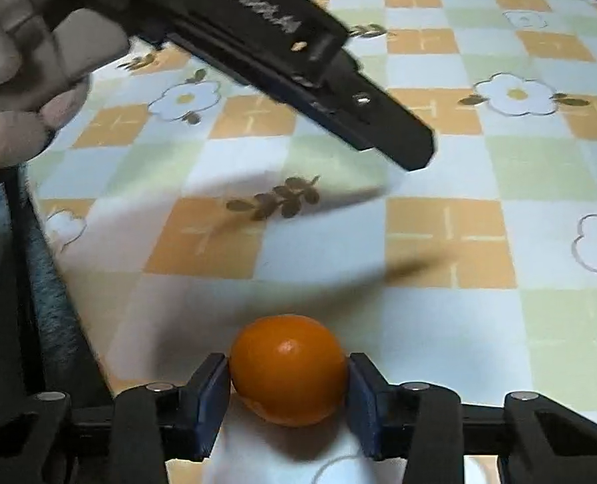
Q1. What's the camera depth reading for the spot at pixel (348, 127)?
A1. About 0.164m.

Q2. is the spot at pixel (376, 181) nearer to camera compared to the spot at pixel (560, 296)
(Y/N)
A2. N.

Q3. In this picture, how far from the camera is the spot at pixel (158, 296)?
A3. About 0.213m.

